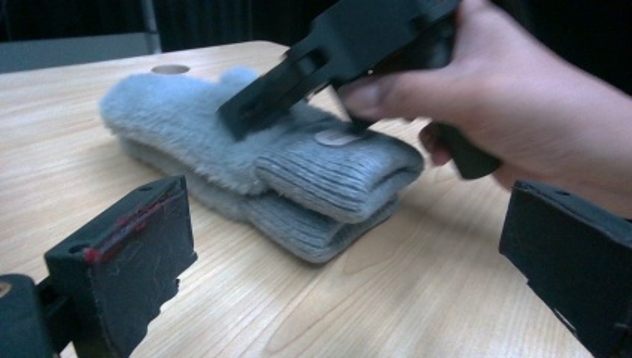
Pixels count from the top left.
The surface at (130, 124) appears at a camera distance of 0.204 m.
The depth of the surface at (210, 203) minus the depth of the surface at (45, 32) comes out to -0.792 m.
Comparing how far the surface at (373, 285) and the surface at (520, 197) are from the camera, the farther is the surface at (373, 285).
